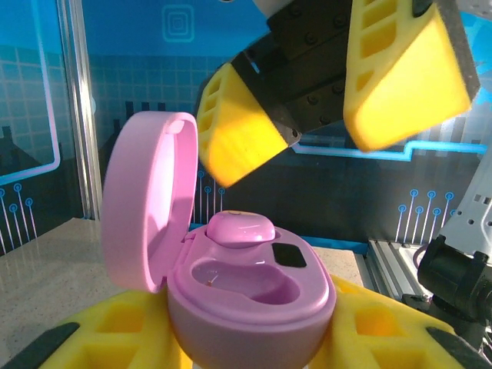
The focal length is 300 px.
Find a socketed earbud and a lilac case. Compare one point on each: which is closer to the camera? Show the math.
Socketed earbud: pixel (240, 229), depth ≈ 8.8 cm
Lilac case: pixel (246, 307), depth ≈ 5.7 cm
Depths: 5.7 < 8.8
Answer: lilac case
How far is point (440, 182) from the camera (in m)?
0.65
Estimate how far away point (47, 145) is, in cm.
67.8
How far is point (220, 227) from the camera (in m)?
0.09
